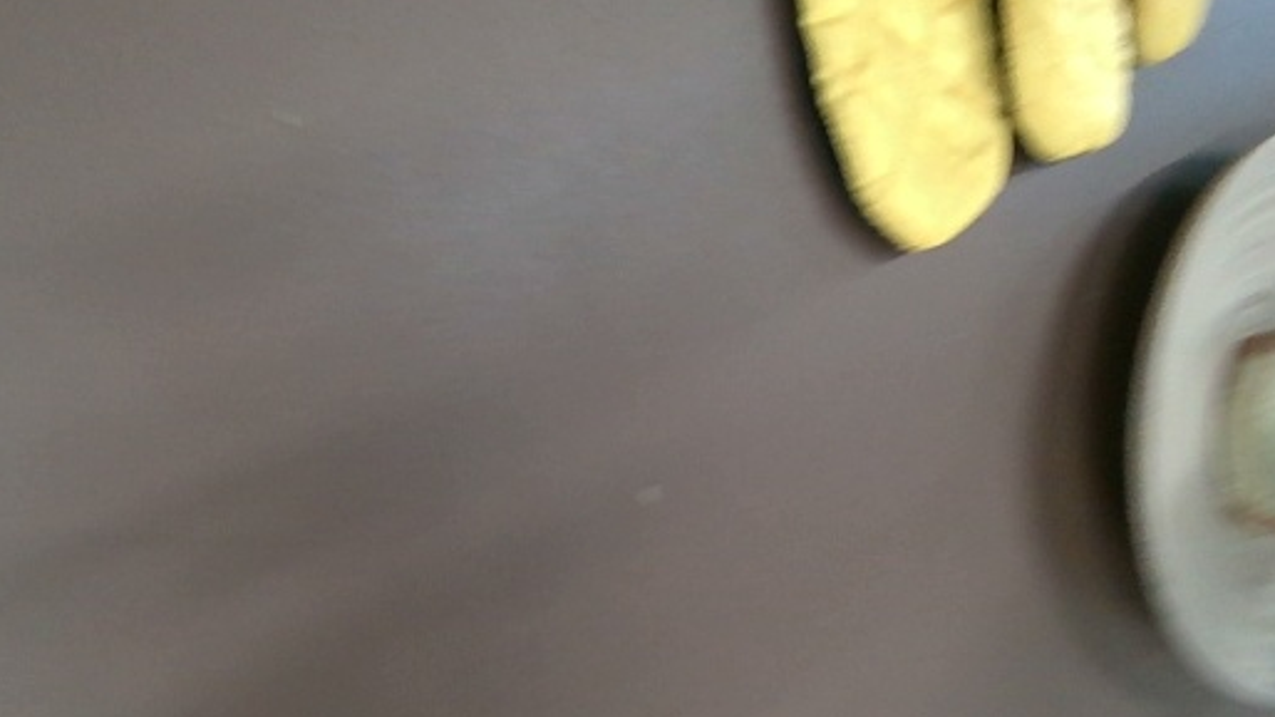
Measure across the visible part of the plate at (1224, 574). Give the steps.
Physical size ≈ 25.8 cm
Edges: (1216, 182), (1216, 688)
Size in pixels = 688 - 182 = 506 px
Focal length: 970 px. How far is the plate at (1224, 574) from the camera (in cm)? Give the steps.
Depth = focal length · physical size / size in pixels = 970 · 25.8 / 506 = 49.5 cm
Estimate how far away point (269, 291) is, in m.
0.292
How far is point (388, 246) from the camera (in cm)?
30.7
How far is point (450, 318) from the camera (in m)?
0.319
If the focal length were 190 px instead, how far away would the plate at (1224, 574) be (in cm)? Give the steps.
Depth = focal length · physical size / size in pixels = 190 · 25.8 / 506 = 9.7 cm
